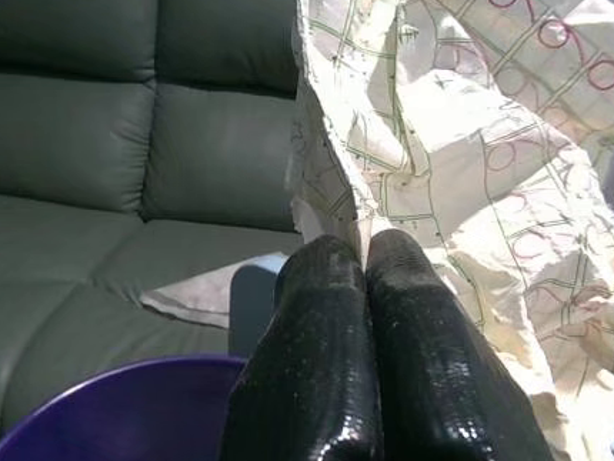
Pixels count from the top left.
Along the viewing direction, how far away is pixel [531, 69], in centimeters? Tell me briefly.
The depth of pixel [531, 69] is 15.5 cm.
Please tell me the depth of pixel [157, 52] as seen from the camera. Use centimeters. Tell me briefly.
The depth of pixel [157, 52] is 104.3 cm.
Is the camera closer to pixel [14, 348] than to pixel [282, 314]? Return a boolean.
False
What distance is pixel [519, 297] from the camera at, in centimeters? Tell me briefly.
The picture puts pixel [519, 297] at a depth of 13.2 cm.
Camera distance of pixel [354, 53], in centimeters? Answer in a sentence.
In this image, the depth of pixel [354, 53] is roughly 13.9 cm.
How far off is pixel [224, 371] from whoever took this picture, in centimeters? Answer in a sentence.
Relative to the camera, pixel [224, 371] sits at a depth of 47.5 cm.
